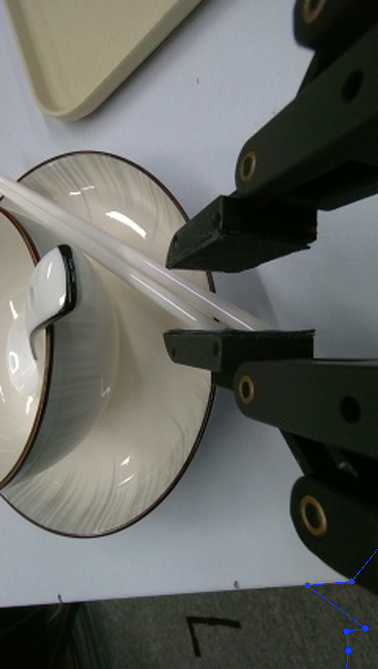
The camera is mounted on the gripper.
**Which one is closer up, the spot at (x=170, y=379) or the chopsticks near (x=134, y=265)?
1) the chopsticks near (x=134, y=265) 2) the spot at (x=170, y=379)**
1

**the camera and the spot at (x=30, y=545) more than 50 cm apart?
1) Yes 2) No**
2

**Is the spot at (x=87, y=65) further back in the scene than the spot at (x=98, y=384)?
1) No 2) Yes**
2

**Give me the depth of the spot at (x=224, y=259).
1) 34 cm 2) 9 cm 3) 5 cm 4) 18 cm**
2

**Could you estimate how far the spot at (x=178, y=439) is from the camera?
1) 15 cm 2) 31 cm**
1

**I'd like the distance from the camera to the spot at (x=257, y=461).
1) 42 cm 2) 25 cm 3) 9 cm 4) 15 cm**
4

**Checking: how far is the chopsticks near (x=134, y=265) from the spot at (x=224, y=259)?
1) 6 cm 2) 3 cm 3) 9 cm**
1

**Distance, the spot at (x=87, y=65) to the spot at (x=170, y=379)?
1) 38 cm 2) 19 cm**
2

